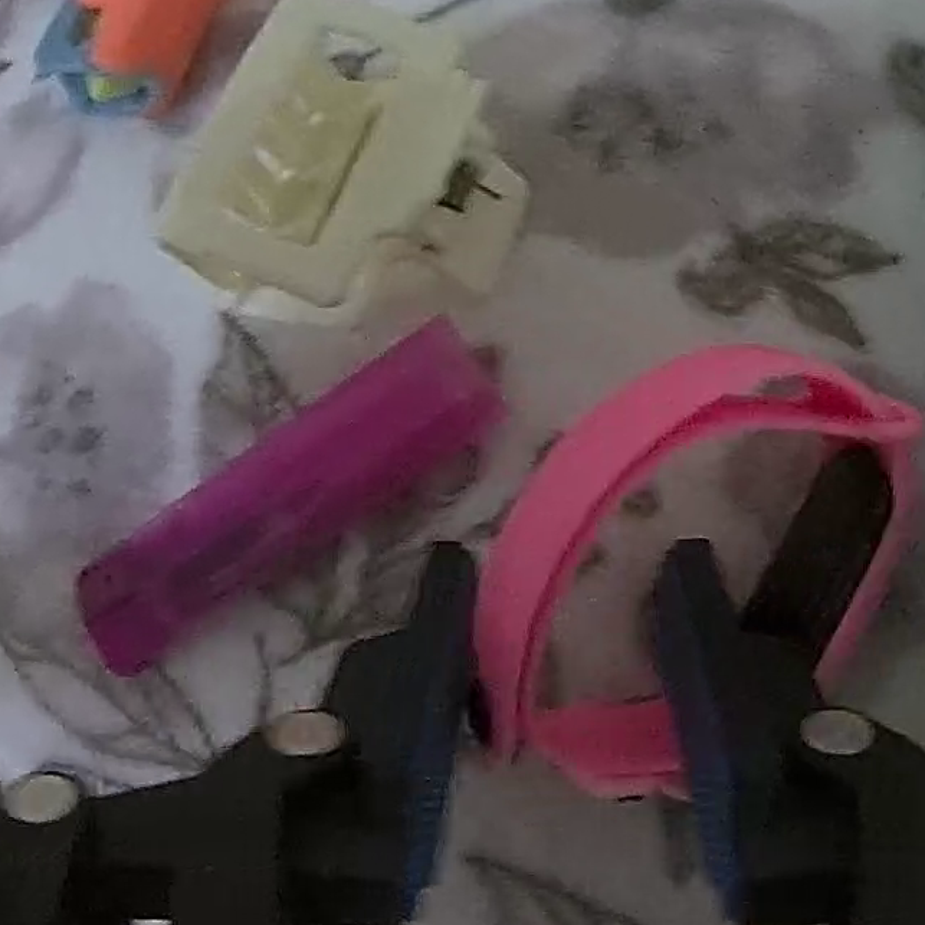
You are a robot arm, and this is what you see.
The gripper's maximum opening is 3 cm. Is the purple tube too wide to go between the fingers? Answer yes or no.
No
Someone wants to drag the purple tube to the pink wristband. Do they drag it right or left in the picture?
Right
